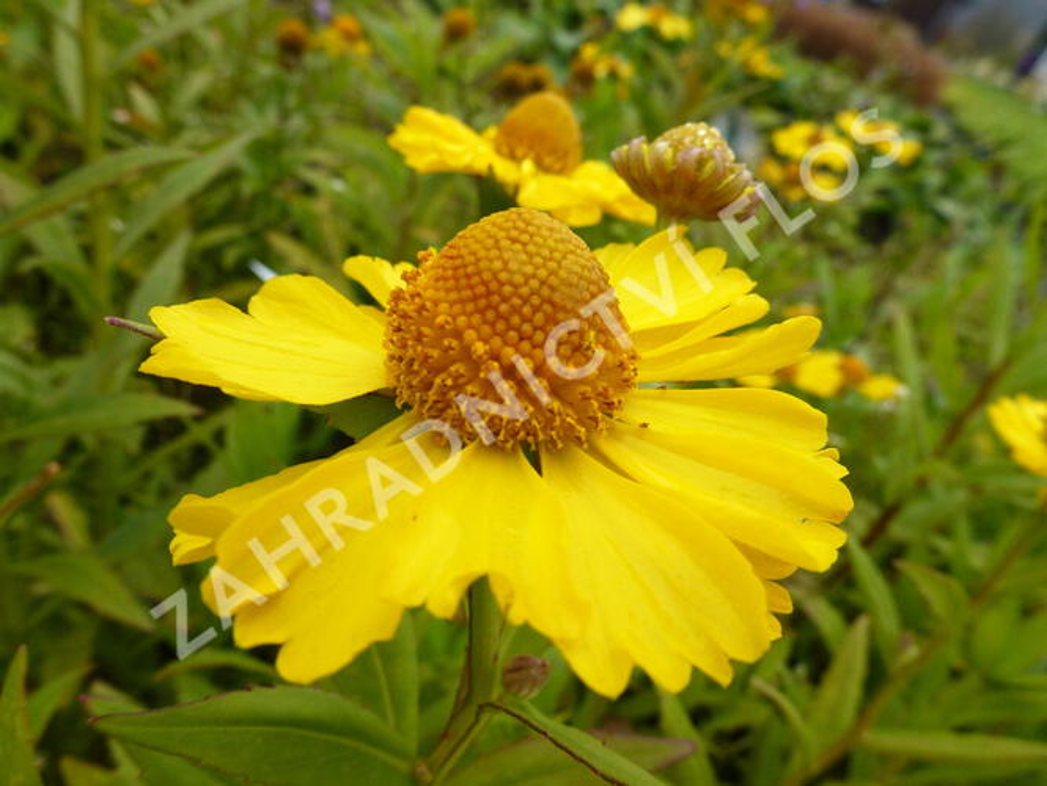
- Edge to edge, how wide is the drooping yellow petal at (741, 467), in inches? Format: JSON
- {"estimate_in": 0.4}
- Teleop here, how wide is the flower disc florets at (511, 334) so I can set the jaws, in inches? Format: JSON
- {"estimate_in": 0.7}
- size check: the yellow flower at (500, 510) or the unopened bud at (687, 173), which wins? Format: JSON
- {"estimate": "yellow flower"}
